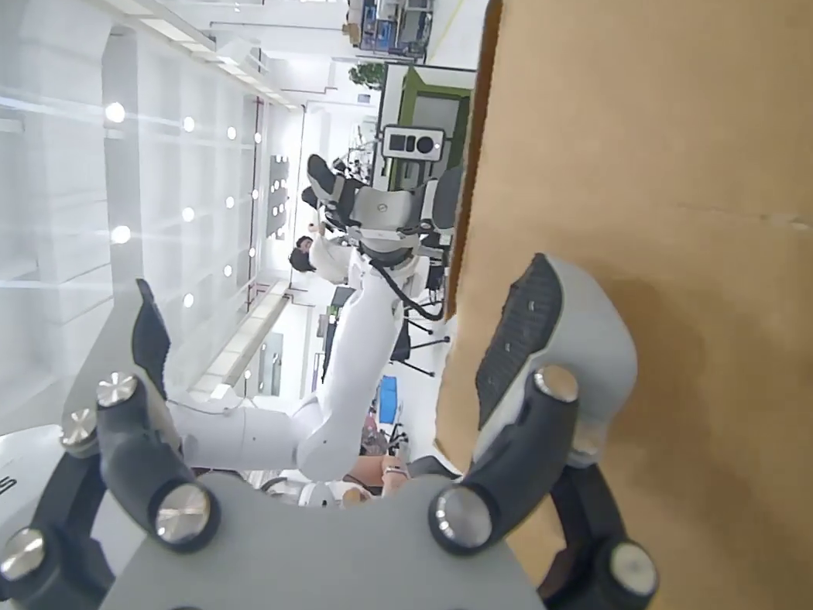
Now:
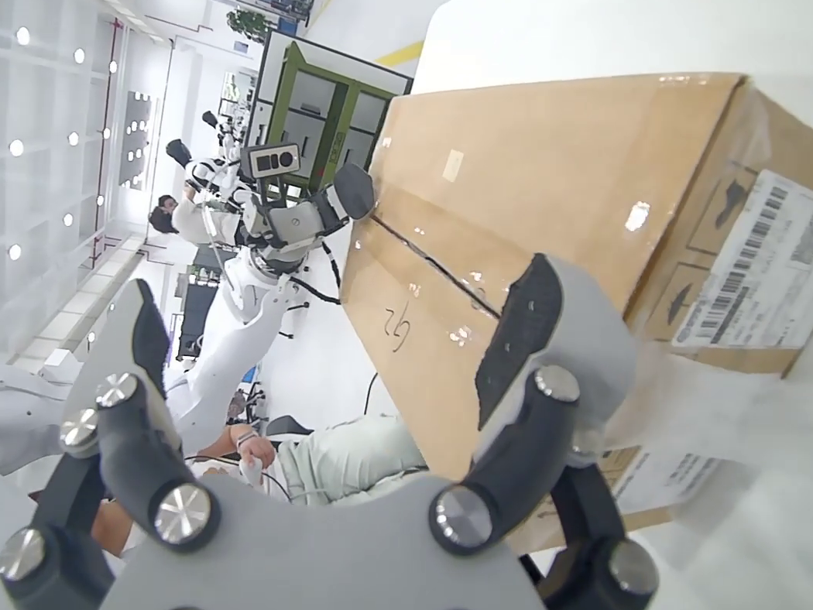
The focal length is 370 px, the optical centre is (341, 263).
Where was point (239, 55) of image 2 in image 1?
[363, 106]
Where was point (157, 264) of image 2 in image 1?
[300, 306]
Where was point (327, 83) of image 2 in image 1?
[448, 101]
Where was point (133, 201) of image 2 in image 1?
[278, 250]
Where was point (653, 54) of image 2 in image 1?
out of view
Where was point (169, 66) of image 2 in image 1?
[302, 129]
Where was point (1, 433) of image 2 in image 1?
hidden
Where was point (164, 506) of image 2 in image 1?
on the gripper
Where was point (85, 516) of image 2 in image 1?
on the gripper
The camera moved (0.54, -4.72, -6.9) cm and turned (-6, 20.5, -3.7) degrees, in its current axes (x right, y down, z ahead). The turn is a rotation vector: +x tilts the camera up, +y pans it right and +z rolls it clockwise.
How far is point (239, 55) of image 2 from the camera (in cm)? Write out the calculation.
In image 1: (363, 106)
Lens distortion: small
Without the rotation = (363, 106) rotated by (6, -20.5, 3.7) degrees = (237, 48)
Shift in y = 48 − 55 = -7 px, too small to triangulate
Depth ≈ 607.7 cm
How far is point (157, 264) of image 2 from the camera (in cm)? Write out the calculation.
In image 1: (300, 306)
Lens distortion: small
Without the rotation = (300, 306) rotated by (6, -20.5, 3.7) degrees = (153, 262)
Shift in x = 153 − 157 = -4 px, too small to triangulate
Depth ≈ 636.0 cm
